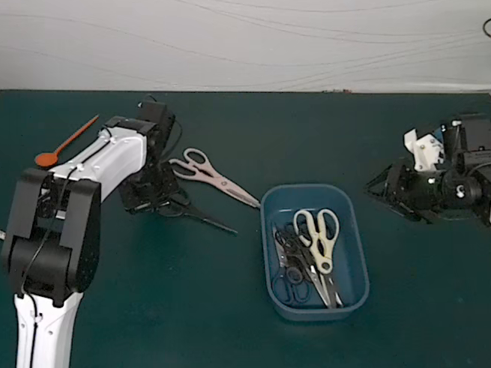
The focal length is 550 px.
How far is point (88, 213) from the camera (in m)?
0.591
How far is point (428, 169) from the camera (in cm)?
82.3
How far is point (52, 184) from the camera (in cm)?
63.1
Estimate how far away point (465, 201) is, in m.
0.666
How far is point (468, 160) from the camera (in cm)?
70.6
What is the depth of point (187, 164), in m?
1.111
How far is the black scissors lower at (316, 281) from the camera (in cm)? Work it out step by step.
Actual size ≈ 10.1 cm
Edges: (300, 254), (331, 308)
Apparent size = √((331 − 300)² + (308 − 254)²) = 62 px
Depth = focal length × actual size ÷ apparent size = 550 × 10.1 ÷ 62 = 89.6 cm
